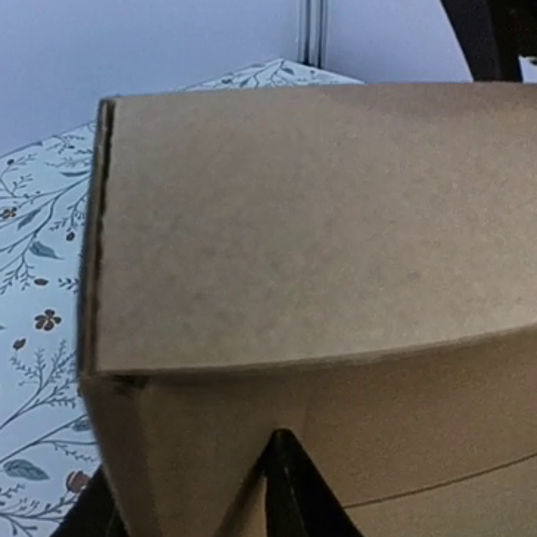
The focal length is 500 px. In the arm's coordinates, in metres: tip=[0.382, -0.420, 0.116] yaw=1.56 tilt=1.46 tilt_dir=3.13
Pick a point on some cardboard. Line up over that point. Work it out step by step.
Cardboard: pixel (419, 276)
Going straight down, the gripper lands at: (208, 454)
Gap right in the picture ≈ 0.026 m
Gap up in the picture ≈ -0.010 m (as if seen from straight overhead; perspective puts the point's pixel above the landing spot)
Picture right, in the arm's axes = (cos(yaw), sin(yaw)) = (cos(1.56), sin(1.56)) = (0.011, 1.000)
Picture up, in the arm's axes = (-sin(yaw), cos(yaw)) = (-1.000, 0.011)
Move = gap right × picture right + gap up × picture up = 0.026 × (0.011, 1.000) + (-0.010) × (-1.000, 0.011) = (0.010, 0.026) m
Goal = tip + move = (0.382, -0.420) + (0.010, 0.026) = (0.392, -0.394) m
Distance to move = √(0.010² + 0.026²) = 0.028 m
Lined up already (within 0.02 m)? 0.028 ≥ 0.02, so no
